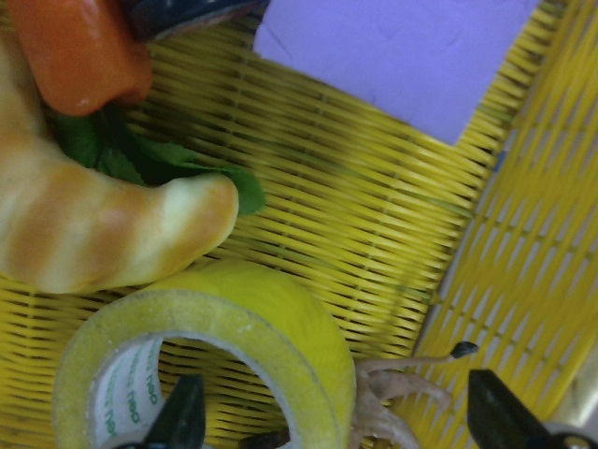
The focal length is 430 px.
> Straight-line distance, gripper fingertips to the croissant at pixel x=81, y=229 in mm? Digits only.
104
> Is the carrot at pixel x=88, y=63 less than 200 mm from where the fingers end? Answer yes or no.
Yes
